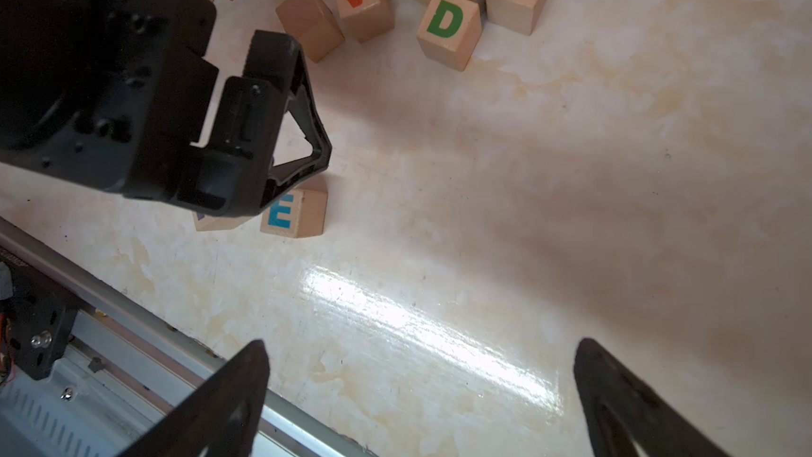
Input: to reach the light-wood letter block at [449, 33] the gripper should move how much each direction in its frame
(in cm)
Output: Go 1.8 centimetres to the right, 7.7 centimetres up and 14.3 centimetres forward.
